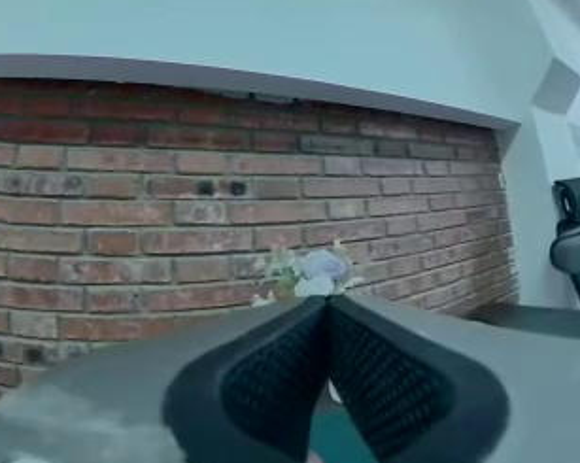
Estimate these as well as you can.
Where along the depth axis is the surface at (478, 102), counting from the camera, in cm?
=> 72.8
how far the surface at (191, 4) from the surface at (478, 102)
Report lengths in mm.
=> 872
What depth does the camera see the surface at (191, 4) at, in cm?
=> 44.1
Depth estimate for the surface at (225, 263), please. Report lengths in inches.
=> 24.3
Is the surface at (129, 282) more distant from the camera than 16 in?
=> yes
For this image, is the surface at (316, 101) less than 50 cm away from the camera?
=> no
